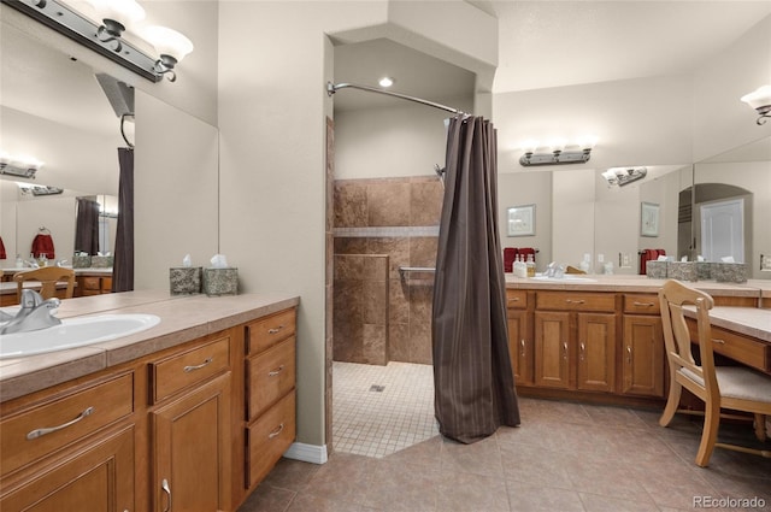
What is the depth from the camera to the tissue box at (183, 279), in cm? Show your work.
Edge pixels: (169, 281), (201, 281)
Real span across the line of sight ≈ 17.2 cm
Span in pixels = 201 - 169 = 32 px
Focal length ≈ 330 px
Depth = focal length × real span / span in pixels = 330 × 17.2 / 32 = 177.4 cm
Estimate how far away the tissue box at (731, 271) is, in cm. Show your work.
Edge pixels: (710, 272), (748, 273)
Real span across the line of sight ≈ 27.4 cm
Span in pixels = √((748 - 710)² + (273 - 272)²) = 38 px
Depth = focal length × real span / span in pixels = 330 × 27.4 / 38 = 237.9 cm
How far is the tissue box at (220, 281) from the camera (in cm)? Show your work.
Edge pixels: (202, 281), (239, 281)
Real span across the line of sight ≈ 19.9 cm
Span in pixels = 239 - 202 = 37 px
Depth = focal length × real span / span in pixels = 330 × 19.9 / 37 = 177.5 cm
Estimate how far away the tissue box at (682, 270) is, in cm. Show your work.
Edge pixels: (667, 271), (697, 271)
Real span across the line of sight ≈ 23.3 cm
Span in pixels = 697 - 667 = 30 px
Depth = focal length × real span / span in pixels = 330 × 23.3 / 30 = 256.3 cm
